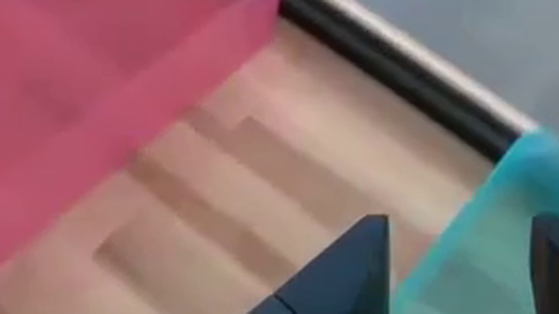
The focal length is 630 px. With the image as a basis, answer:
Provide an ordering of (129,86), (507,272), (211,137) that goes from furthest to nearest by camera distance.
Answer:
(211,137), (507,272), (129,86)

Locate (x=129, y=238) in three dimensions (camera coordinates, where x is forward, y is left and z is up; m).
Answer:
(0.356, 0.076, -0.043)

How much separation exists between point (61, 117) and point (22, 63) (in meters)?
0.046

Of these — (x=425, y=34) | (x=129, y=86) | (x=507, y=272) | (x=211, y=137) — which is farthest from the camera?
(x=425, y=34)

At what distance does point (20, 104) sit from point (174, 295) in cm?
14.7

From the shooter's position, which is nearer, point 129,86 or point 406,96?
point 129,86

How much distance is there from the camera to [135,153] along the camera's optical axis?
0.376 meters

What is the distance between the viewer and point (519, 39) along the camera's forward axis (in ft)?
5.046

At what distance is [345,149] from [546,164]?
0.393ft

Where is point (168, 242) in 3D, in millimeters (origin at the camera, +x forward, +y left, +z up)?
(355, 56, -45)

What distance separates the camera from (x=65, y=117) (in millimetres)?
391

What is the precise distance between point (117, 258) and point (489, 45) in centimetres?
136.8

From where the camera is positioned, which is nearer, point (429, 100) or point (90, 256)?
point (90, 256)

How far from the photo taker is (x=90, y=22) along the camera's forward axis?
423mm

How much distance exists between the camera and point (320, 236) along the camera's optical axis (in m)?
0.356

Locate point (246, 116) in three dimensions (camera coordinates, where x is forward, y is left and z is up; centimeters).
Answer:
(39.1, 1.8, 2.5)

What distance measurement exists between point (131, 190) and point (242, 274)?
0.078 metres

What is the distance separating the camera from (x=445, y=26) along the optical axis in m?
1.551

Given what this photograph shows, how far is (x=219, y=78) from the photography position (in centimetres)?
39.4

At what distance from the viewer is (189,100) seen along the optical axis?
38.3 cm

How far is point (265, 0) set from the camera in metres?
0.369

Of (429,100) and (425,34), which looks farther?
(425,34)
